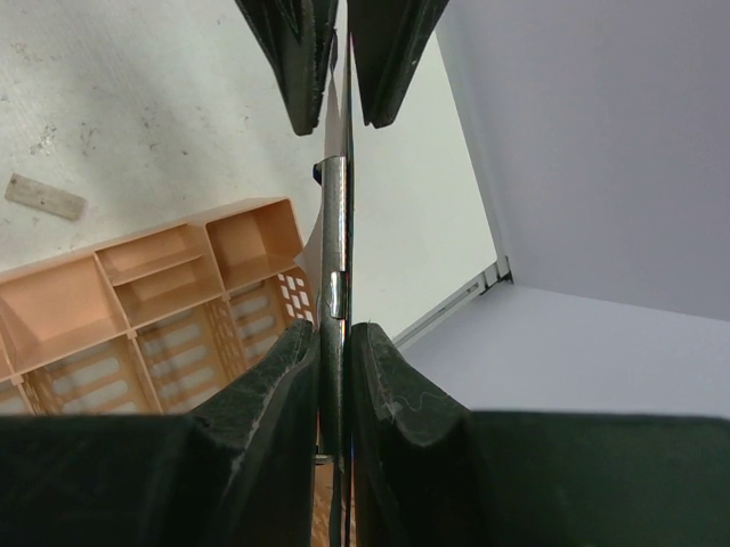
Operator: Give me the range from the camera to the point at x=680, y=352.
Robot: 56 centimetres
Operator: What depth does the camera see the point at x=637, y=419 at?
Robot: 3 centimetres
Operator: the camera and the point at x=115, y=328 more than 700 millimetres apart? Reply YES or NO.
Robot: NO
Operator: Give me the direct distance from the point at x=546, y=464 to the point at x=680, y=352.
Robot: 63 centimetres
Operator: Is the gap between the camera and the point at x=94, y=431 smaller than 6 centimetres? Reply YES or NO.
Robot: YES
